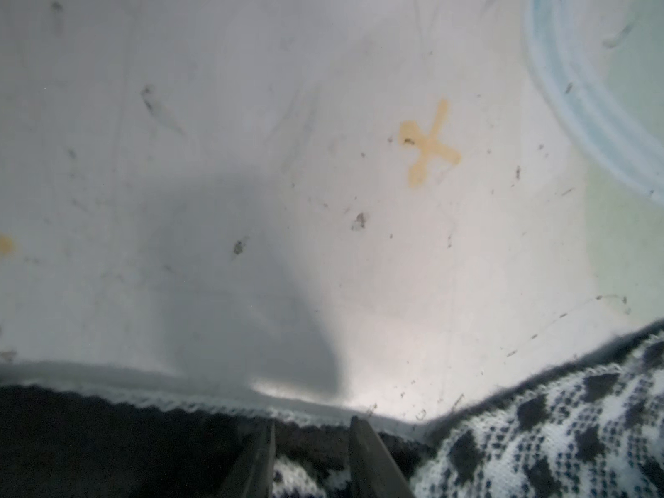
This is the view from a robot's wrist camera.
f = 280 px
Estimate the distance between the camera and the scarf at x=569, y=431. 14.6 centimetres.
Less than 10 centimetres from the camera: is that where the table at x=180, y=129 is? Yes.
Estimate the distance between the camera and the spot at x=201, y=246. 7.3 centimetres.
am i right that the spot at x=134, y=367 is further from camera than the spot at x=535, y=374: No.
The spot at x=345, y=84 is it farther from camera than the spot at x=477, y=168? No.
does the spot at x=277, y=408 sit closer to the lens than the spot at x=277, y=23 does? No.
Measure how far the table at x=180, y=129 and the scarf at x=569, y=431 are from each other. 20.9 centimetres.
